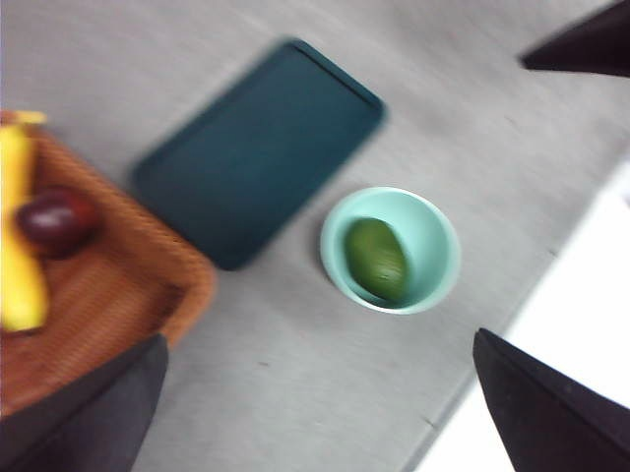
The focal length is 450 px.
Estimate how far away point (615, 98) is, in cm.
54.1
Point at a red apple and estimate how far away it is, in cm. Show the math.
Location: (60, 218)
Endpoints: (32, 243), (84, 196)
Apparent span = √((84 − 32)² + (243 − 196)²) = 70 px
Physical span ≈ 6.0 cm
Distance from the camera = focal length × physical span / apparent span = 450 × 6.0 / 70 = 38.6 cm
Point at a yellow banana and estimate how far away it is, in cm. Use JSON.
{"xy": [23, 294], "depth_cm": 39.5}
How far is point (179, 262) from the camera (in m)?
0.388
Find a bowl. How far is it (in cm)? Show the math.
Location: (425, 233)
Endpoints: (378, 309), (402, 190)
Apparent span = √((402 − 378)² + (309 − 190)²) = 121 px
Physical span ≈ 11.7 cm
Distance from the camera = focal length × physical span / apparent span = 450 × 11.7 / 121 = 43.5 cm
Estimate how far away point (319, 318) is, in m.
0.440
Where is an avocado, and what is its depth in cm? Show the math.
Location: (375, 258)
Endpoints: (362, 219), (389, 300)
Apparent span = √((389 − 362)² + (300 − 219)²) = 85 px
Physical span ≈ 8.2 cm
Distance from the camera = focal length × physical span / apparent span = 450 × 8.2 / 85 = 43.4 cm
